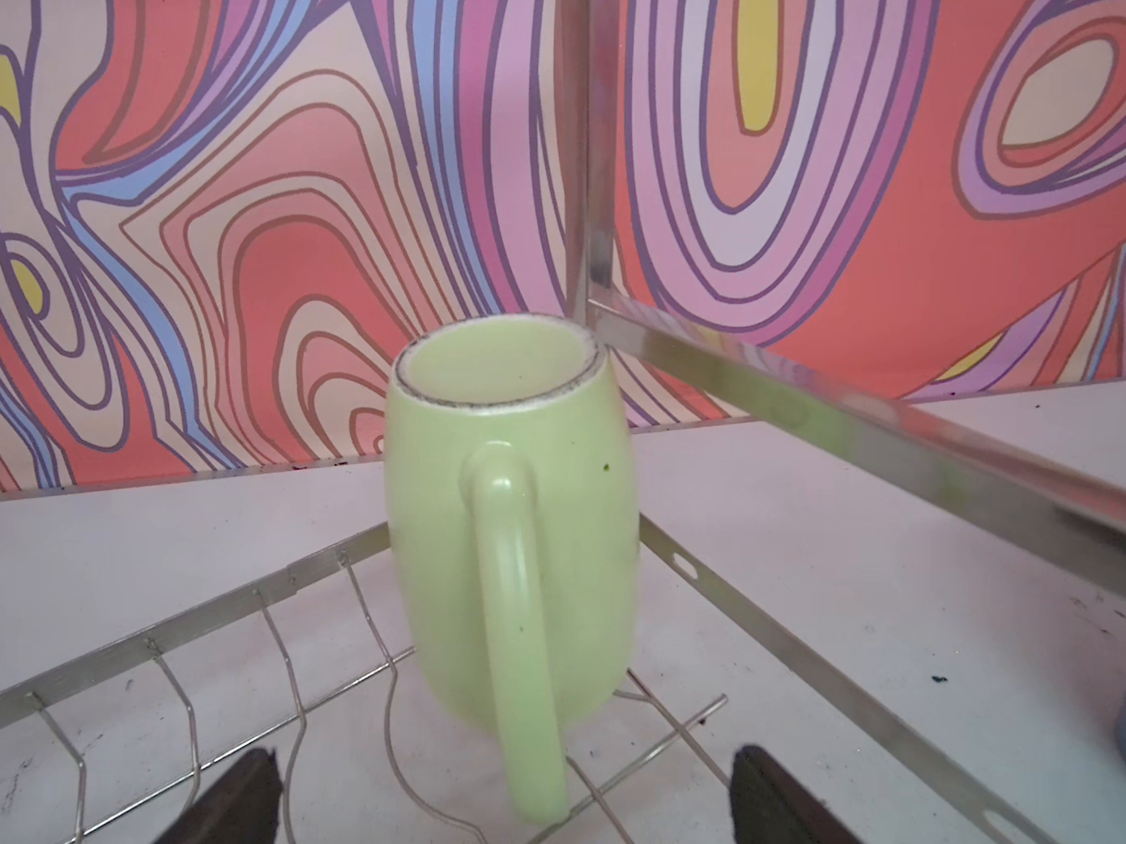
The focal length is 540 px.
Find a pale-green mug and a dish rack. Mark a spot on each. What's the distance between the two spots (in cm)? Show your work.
Pale-green mug: pixel (504, 543), depth ≈ 12.3 cm
Dish rack: pixel (901, 441), depth ≈ 11.2 cm
Gap in the image plane ≈ 8.4 cm
Depth gap = 12.3 - 11.2 = 1.1 cm
Straight-line distance = sqrt(gap in the image plane^2 + depth gap^2) = sqrt(8.4^2 + 1.1^2) = 8.5 cm
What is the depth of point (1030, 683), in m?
0.228
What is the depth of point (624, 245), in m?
0.375
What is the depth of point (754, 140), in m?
0.347
